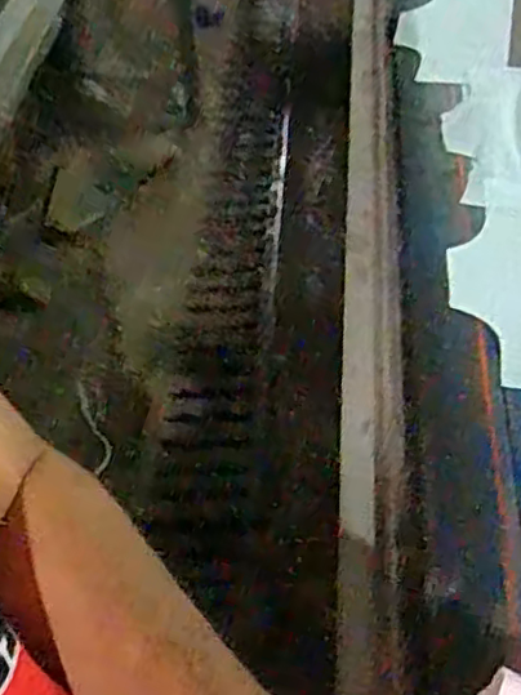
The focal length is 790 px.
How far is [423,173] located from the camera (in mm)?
929

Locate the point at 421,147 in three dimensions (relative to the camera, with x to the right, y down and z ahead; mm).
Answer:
(190, -223, 980)

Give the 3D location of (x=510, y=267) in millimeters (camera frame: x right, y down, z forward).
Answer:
(250, -74, 808)

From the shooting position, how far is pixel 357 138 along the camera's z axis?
94.9 centimetres

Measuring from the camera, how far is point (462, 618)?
0.537 m

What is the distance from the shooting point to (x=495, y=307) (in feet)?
2.535

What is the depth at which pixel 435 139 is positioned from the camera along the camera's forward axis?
3.233 feet

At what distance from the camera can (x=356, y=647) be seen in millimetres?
527

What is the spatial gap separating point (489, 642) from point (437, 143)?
635 mm

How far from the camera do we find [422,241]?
2.783 ft

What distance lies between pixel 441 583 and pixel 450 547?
0.032 metres

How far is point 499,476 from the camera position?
2.024 feet

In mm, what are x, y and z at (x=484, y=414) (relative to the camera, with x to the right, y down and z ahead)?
(193, 60, 672)

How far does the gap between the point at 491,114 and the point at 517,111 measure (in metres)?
0.030

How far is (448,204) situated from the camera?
87.9 centimetres

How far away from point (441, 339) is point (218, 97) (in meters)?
1.934
